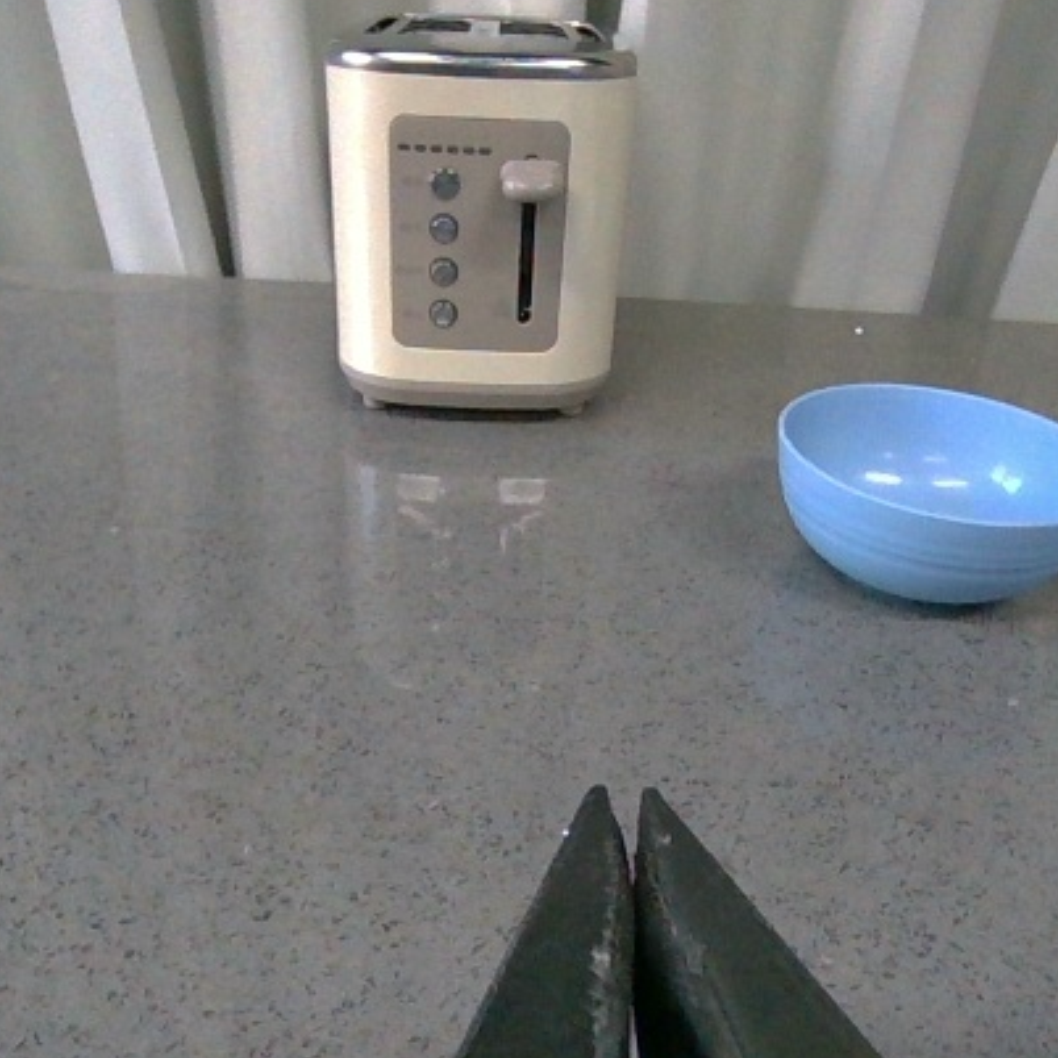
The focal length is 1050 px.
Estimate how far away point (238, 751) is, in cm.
33.8
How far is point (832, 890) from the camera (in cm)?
29.6
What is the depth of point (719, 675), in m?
0.383
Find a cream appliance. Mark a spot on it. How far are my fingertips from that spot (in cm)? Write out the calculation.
Where the fingertips would meet: at (601, 826), depth ~ 10.2 cm
Cream appliance: at (477, 130), depth ~ 48.7 cm
Forward = object depth - fingertip depth = 48.7 - 10.2 = 38.5 cm
Right of the fingertips ~ -2.4 cm
Down from the fingertips ~ -24.2 cm
Straight-line distance = sqrt(forward**2 + right**2 + down**2) = sqrt(38.5**2 + (-2.4)**2 + (-24.2)**2) = 45.5 cm
